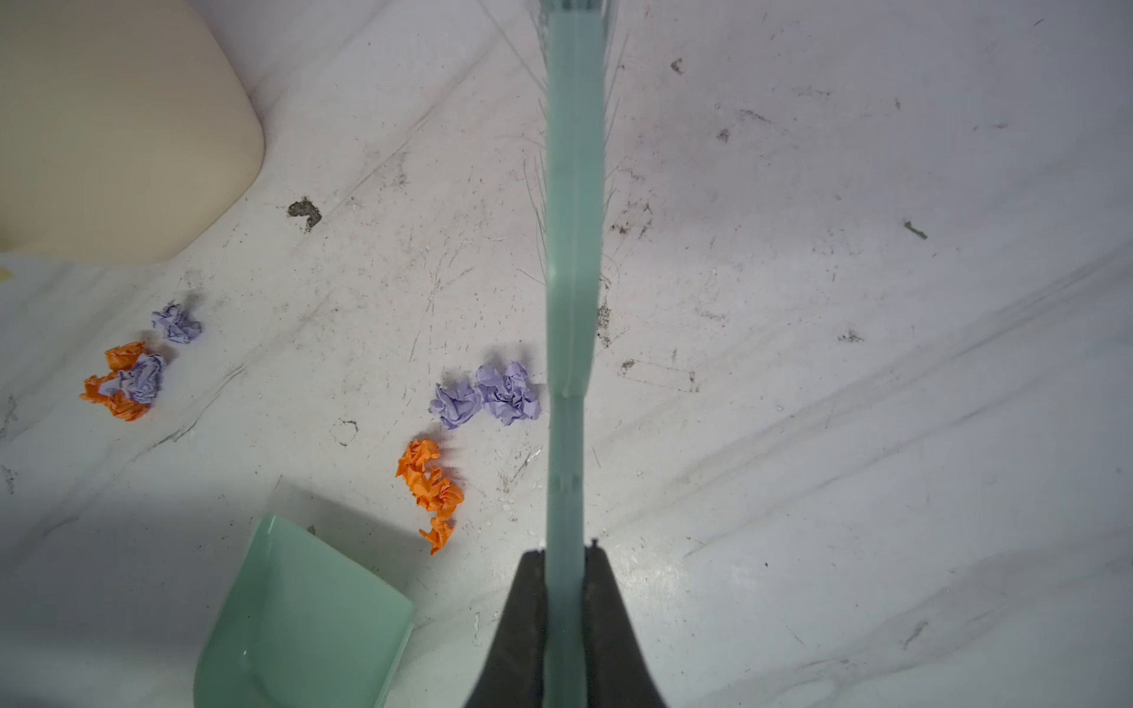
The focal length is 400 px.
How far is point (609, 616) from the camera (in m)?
0.071
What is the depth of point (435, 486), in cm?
28.3
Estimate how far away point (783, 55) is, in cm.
25.9
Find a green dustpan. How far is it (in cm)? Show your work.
Position in the image: (313, 628)
Opposite edges: (223, 606), (389, 679)
Span in pixels = √((389 − 223)² + (679 − 606)²) = 181 px
Physical span ≈ 12.8 cm
Distance = focal length × physical span / span in pixels = 400 × 12.8 / 181 = 28.3 cm
